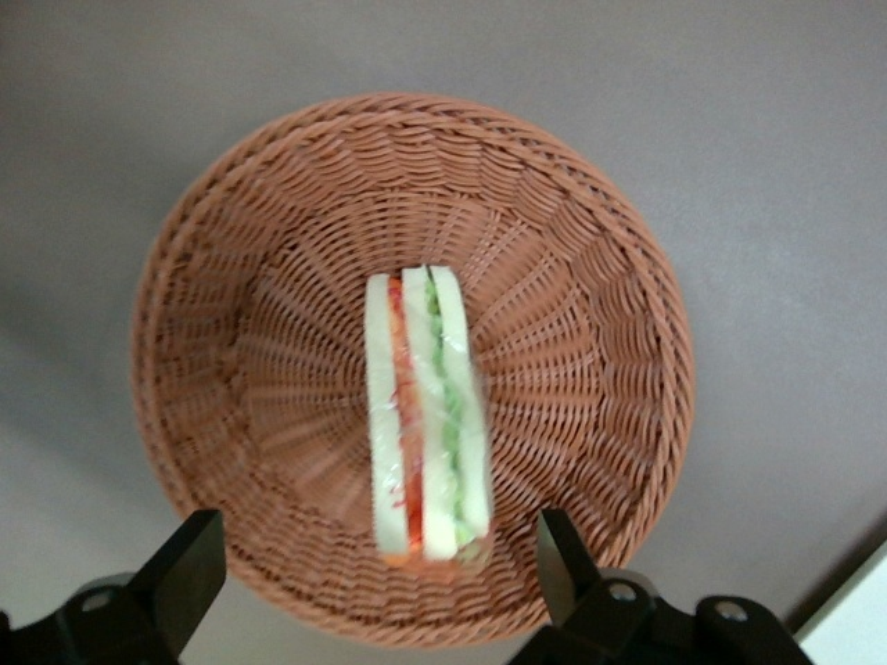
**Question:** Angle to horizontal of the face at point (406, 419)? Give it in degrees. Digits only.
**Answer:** 51

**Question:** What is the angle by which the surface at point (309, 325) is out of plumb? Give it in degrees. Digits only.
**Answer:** 87

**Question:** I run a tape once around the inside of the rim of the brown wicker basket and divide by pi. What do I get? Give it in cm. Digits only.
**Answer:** 27.2

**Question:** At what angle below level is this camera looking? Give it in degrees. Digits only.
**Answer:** 76

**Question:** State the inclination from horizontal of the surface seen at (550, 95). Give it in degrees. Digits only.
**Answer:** 0

